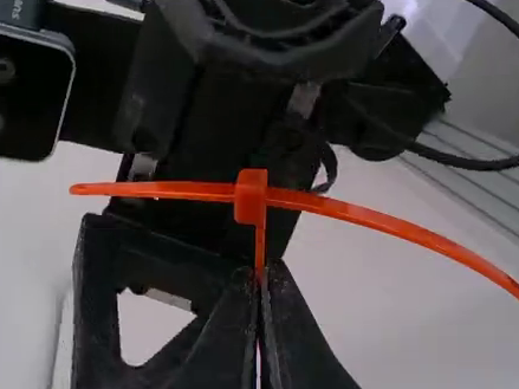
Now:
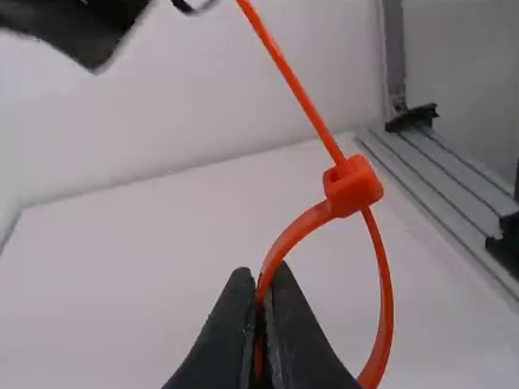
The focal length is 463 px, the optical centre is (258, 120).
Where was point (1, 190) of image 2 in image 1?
[40, 279]
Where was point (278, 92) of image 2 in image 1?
hidden
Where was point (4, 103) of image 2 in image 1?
[21, 194]
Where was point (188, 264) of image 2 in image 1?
hidden
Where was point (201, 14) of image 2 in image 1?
hidden
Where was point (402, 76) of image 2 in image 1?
hidden
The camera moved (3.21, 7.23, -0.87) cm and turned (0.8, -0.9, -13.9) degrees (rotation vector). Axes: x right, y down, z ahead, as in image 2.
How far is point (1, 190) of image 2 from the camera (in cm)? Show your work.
Same point in image 1: (40, 279)
Lens distortion: small
Corrected for the turn = (40, 279) rotated by (-0.8, 0.9, 13.9) degrees = (16, 229)
Disparity in y = 229 - 190 = 39 px
Pixels from centre = 229 - 120 = 109 px
Depth = (focal length * move down - pixels from centre * move ahead) / disparity = (463 * 7.23 - 109 * (-0.87)) / 39 = (3347.49 - (-94.83)) / 39 = 3442.32 / 39 = 88.3 cm
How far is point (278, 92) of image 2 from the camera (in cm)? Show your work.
Same point in image 1: hidden, so can't triangulate
Estimated depth ≈ 94.0 cm
